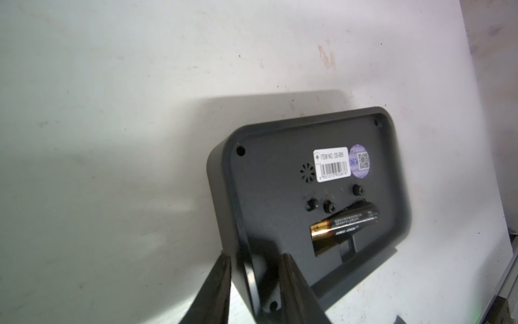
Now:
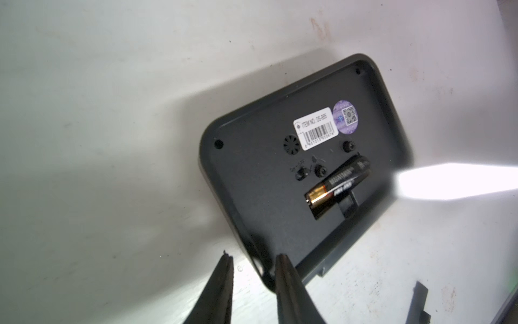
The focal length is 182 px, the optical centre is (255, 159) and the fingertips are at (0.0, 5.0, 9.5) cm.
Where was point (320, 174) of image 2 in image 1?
[329, 210]
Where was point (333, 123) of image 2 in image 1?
[348, 163]
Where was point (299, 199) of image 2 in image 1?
[303, 230]
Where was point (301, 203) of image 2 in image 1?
[305, 235]
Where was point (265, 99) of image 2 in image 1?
[293, 121]
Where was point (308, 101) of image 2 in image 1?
[330, 136]
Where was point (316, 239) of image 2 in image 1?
[312, 277]
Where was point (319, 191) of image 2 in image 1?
[322, 227]
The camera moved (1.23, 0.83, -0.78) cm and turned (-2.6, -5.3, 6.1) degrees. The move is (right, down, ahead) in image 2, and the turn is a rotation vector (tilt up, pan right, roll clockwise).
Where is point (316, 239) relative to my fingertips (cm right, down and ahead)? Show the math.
In image 1: (312, 277)
Lens distortion: small
Without the rotation = (312, 277) rotated by (2.6, 5.3, -6.1) degrees = (341, 262)
Disparity in x = 341 - 316 = 25 px
Pixels from centre = 341 - 255 = 86 px
Depth = (focal length * move right - pixels from centre * move ahead) / disparity = (182 * 1.23 - 86 * (-0.78)) / 25 = (223.86 - (-67.08)) / 25 = 290.94 / 25 = 11.6 cm
Right of the camera ~ 3.9 cm
Down from the camera ~ 4.8 cm
From the fingertips = (right, down, depth) - fingertips = (3.9, 4.8, 11.6) - (0.0, 5.0, 9.5) = (3.9, -0.2, 2.1) cm
Would closing now pinch that exact spot? no
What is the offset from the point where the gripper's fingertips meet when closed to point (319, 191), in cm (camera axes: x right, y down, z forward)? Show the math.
In image 1: (322, 227)
Lens distortion: small
Without the rotation = (322, 227) rotated by (2.6, 5.3, -6.1) degrees = (347, 212)
Disparity in x = 347 - 319 = 28 px
Pixels from centre = 347 - 255 = 92 px
Depth = (focal length * move right - pixels from centre * move ahead) / disparity = (182 * 1.23 - 92 * (-0.78)) / 28 = (223.86 - (-71.76)) / 28 = 295.62 / 28 = 10.6 cm
Right of the camera = (x - centre x) * depth / focal length = (319 - 255) * 10.6 / 182 = 3.7 cm
Down from the camera = (y - centre y) * depth / focal length = (191 - 159) * 10.6 / 182 = 1.9 cm
From the fingertips = (right, down, depth) - fingertips = (3.7, 1.9, 10.6) - (0.0, 5.0, 9.5) = (3.7, -3.1, 1.1) cm
Would closing now pinch that exact spot? no
